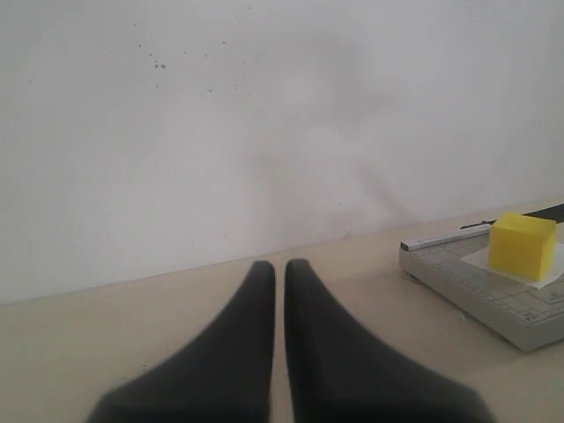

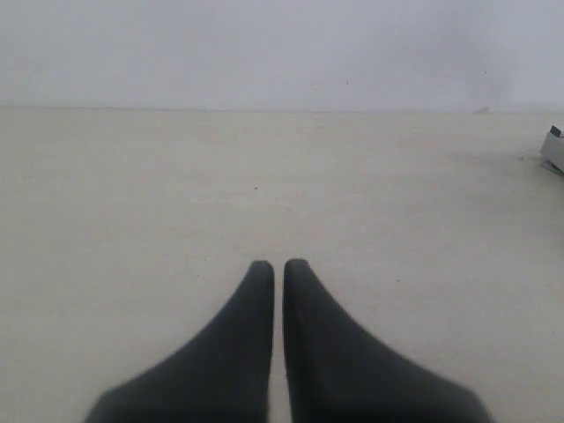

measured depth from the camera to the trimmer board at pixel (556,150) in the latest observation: 55.6 cm
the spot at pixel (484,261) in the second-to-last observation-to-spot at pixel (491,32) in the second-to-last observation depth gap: 15.4 cm
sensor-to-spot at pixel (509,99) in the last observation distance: 70.6 cm
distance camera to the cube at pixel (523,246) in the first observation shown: 55.0 cm
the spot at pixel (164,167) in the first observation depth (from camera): 67.1 cm
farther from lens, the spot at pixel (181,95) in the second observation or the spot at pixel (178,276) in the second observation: The spot at pixel (181,95) in the second observation
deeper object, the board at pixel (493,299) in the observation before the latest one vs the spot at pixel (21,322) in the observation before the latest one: The spot at pixel (21,322) in the observation before the latest one
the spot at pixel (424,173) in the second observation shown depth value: 55.0 cm
